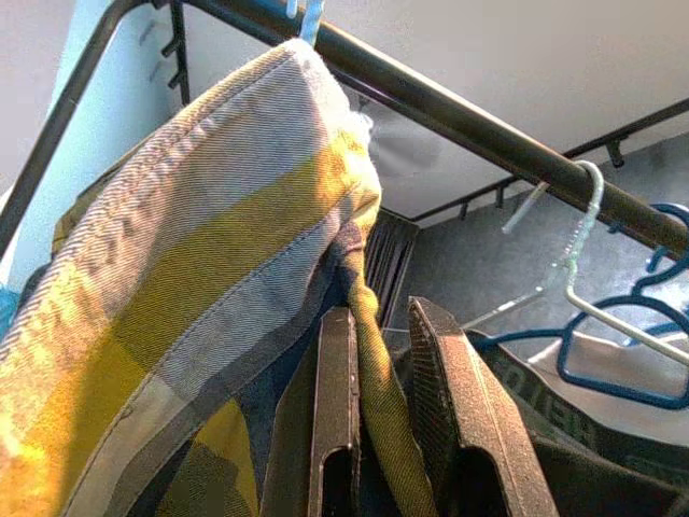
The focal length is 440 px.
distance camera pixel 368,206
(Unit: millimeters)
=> Around 106 mm.
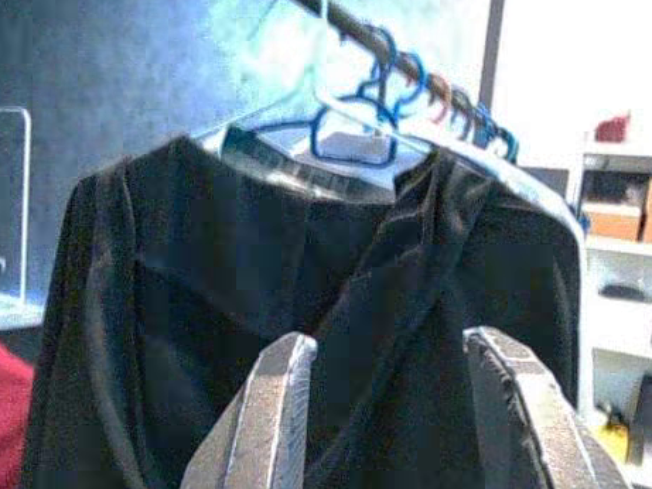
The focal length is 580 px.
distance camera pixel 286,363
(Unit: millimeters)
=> Around 88 mm.
